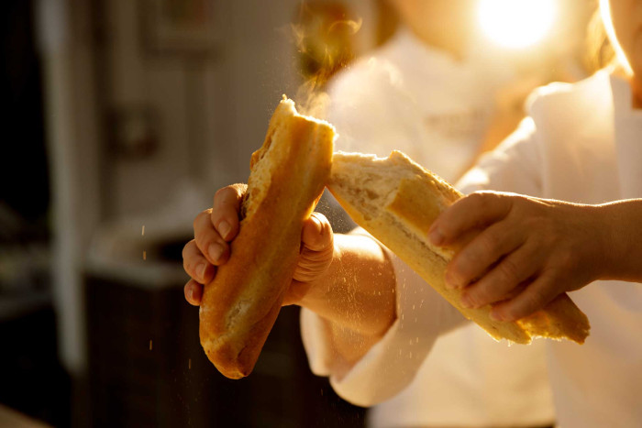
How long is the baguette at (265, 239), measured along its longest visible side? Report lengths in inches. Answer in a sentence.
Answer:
It's about 8 inches long.
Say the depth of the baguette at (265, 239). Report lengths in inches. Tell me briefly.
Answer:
Depth: 24 inches.
